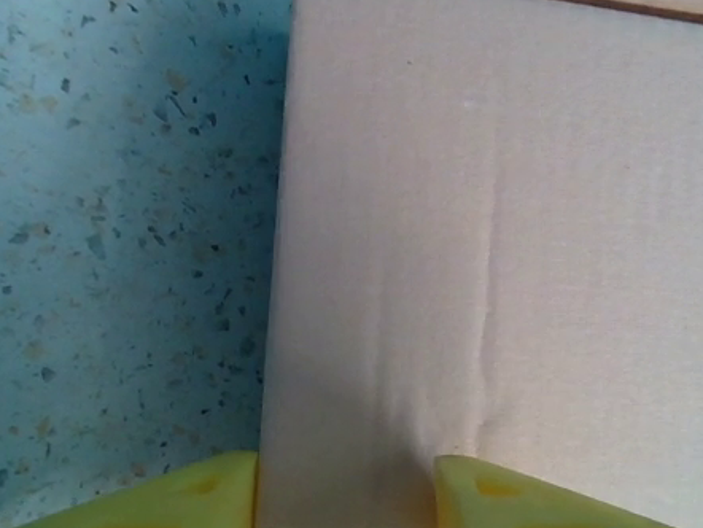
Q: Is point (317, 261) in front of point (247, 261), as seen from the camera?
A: Yes
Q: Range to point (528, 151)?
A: 10.1 centimeters
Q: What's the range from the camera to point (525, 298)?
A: 9.9 centimeters
